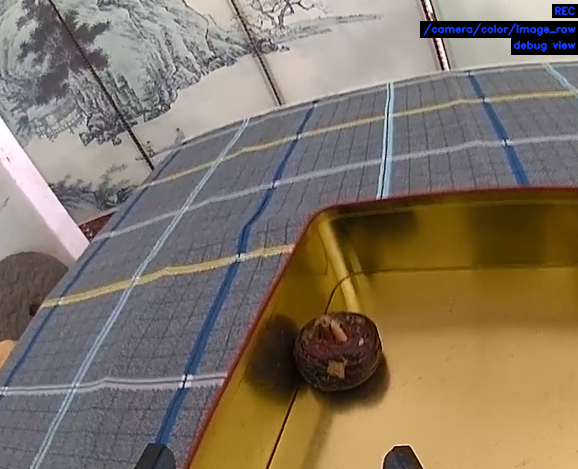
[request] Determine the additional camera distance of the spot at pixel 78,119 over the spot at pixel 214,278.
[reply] approx. 1028 millimeters
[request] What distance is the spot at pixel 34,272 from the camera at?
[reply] approx. 1430 millimeters
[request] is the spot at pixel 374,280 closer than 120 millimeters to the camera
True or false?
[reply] false
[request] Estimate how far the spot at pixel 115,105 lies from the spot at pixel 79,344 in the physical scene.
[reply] approx. 1163 millimeters
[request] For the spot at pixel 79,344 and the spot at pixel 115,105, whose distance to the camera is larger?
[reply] the spot at pixel 115,105
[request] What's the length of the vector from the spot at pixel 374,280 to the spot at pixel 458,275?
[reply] approx. 47 millimeters
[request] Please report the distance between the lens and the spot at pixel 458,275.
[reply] approx. 222 millimeters
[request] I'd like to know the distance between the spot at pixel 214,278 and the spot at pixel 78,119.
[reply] approx. 1294 millimeters
